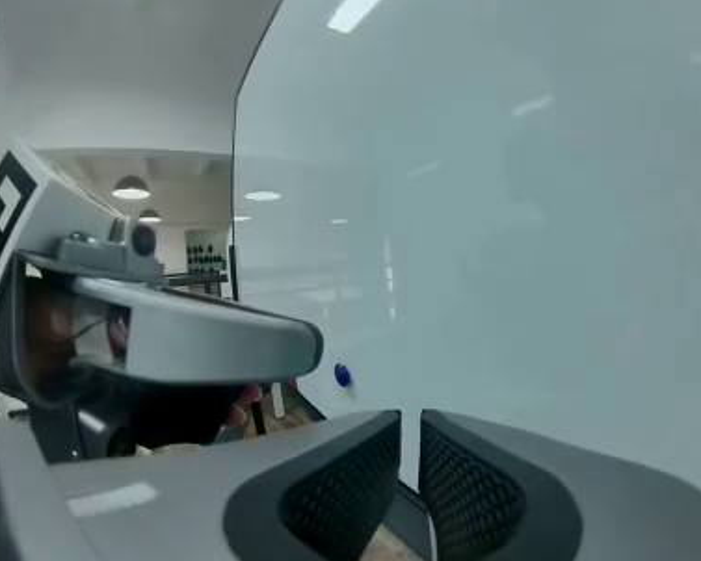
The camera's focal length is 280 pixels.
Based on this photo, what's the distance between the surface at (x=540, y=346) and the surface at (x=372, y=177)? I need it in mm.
206 mm.

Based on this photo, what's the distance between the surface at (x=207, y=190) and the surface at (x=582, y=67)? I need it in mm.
5449 mm.

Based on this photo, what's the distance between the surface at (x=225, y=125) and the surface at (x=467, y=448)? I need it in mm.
3084 mm.

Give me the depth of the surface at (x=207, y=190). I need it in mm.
4656 mm.

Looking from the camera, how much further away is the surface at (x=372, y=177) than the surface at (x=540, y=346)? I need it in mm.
124 mm.

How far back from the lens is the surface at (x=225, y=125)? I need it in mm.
2453 mm.

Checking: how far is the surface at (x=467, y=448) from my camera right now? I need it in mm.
67 mm.

